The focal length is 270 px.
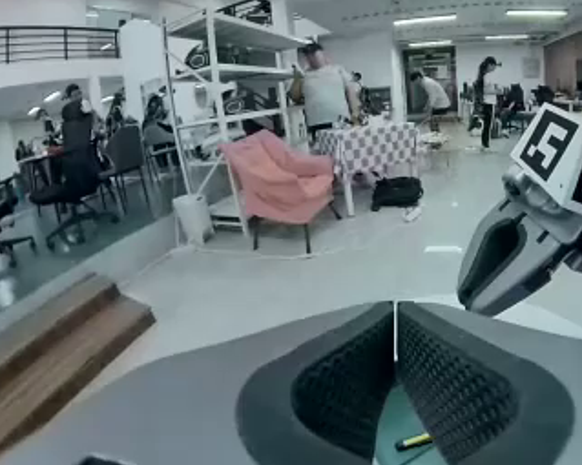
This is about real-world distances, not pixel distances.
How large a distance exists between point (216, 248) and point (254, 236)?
0.433m

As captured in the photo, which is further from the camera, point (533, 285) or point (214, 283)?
point (214, 283)

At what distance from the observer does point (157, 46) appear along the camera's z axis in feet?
25.140

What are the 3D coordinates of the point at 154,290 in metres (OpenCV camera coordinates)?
(-1.176, 0.512, 2.477)

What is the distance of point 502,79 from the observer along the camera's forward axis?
4.647 meters

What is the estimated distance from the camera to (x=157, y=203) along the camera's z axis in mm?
3682

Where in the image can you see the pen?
[413, 442]

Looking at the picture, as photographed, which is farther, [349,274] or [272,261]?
[272,261]

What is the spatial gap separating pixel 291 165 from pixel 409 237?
1.452 metres

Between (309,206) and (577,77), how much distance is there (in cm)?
801.1

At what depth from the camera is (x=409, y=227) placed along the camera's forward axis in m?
2.614

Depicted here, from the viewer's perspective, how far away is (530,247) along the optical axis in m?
0.171

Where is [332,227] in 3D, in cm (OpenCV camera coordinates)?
(43.8, -5.3, 296.5)

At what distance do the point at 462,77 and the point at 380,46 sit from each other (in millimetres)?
2269

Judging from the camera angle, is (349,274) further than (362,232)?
No

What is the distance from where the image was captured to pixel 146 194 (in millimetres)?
3985

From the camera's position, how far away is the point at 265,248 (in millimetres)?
2808

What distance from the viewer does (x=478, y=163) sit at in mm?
4060
